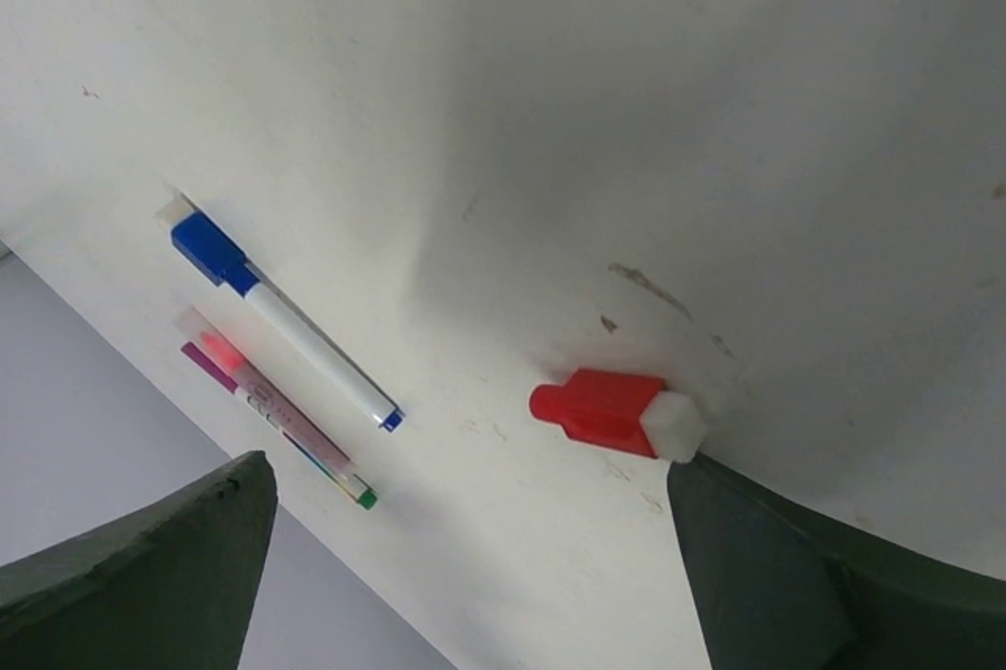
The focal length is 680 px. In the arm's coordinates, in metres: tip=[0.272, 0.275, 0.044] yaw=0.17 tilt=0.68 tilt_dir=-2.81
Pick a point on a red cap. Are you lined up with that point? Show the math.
Red cap: pixel (600, 400)
Spot straight below the gripper: (533, 402)
Offset right in the picture: about 0.016 m
Offset up in the picture: about 0.015 m
Picture right, in the arm's axes = (cos(yaw), sin(yaw)) = (cos(0.17), sin(0.17)) = (0.986, 0.169)
Picture up, in the arm's axes = (-sin(yaw), cos(yaw)) = (-0.169, 0.986)
Move = offset right * picture right + offset up * picture up = 0.016 * (0.986, 0.169) + 0.015 * (-0.169, 0.986) = (0.013, 0.017) m
New position = tip + move = (0.272, 0.275) + (0.013, 0.017) = (0.285, 0.292) m
Length of the move = sqrt(0.013^2 + 0.017^2) = 0.021 m
Lined up (within 0.02 m)? 0.021 >= 0.02, so no
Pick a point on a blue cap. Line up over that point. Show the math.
Blue cap: pixel (201, 242)
Spot straight below the gripper: (533, 402)
Offset right in the picture: about -0.141 m
Offset up in the picture: about -0.035 m (as if seen from straight overhead; perspective puts the point's pixel above the landing spot)
Picture right, in the arm's axes = (cos(yaw), sin(yaw)) = (cos(0.17), sin(0.17)) = (0.986, 0.169)
Picture up, in the arm's axes = (-sin(yaw), cos(yaw)) = (-0.169, 0.986)
Move = offset right * picture right + offset up * picture up = -0.141 * (0.986, 0.169) + (-0.035) * (-0.169, 0.986) = (-0.133, -0.058) m
New position = tip + move = (0.272, 0.275) + (-0.133, -0.058) = (0.139, 0.217) m
Length of the move = sqrt((-0.133)^2 + (-0.058)^2) = 0.145 m
Already lined up (within 0.02 m)? 0.145 >= 0.02, so no
